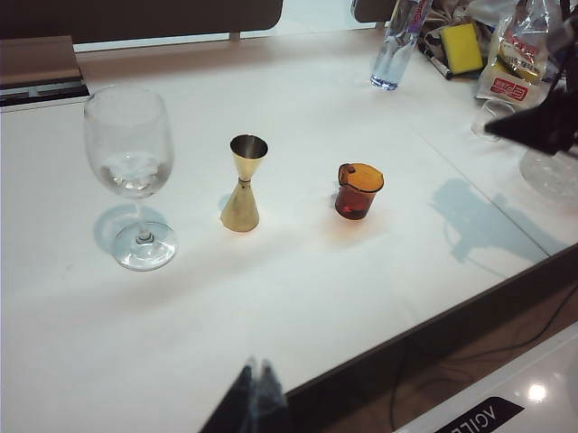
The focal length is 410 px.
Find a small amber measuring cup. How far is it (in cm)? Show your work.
Pixel: (359, 179)
Opposite edges: (357, 219), (362, 163)
Size in the image = √((362 - 357)² + (219 - 163)²) = 56 px
Actual size ≈ 8.0 cm
Distance from the camera = focal length · actual size / size in the image = 410 · 8.0 / 56 = 58.6 cm
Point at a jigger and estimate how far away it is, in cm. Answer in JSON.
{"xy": [239, 216], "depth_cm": 53.3}
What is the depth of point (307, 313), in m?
0.480
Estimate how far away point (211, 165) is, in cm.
61.9
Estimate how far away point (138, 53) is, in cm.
78.6
